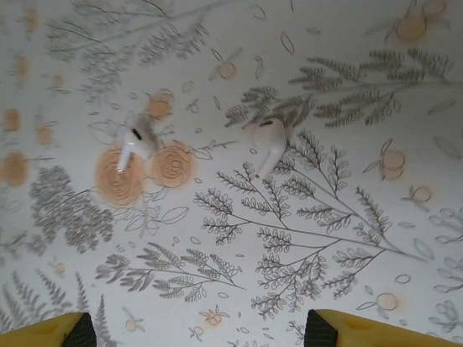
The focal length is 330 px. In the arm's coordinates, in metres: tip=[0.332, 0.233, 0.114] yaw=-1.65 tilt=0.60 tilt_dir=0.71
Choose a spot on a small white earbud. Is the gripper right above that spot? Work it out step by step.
Small white earbud: at (271, 130)
Where the gripper would land: (277, 259)
Gap right in the image: about 0.002 m
Gap up in the image: about 0.068 m
Image right, in the arm's axes = (cos(yaw), sin(yaw)) = (cos(-1.65), sin(-1.65)) = (-0.079, -0.997)
Image up, in the arm's axes = (-sin(yaw), cos(yaw)) = (0.997, -0.079)
Move = gap right * image right + gap up * image up = 0.002 * (-0.079, -0.997) + 0.068 * (0.997, -0.079) = (0.068, -0.007) m
Target = tip + move = (0.332, 0.233) + (0.068, -0.007) = (0.400, 0.226) m
Length of the move = sqrt(0.068^2 + (-0.007)^2) = 0.068 m
Lined up (within 0.02 m)? 0.068 >= 0.02, so no
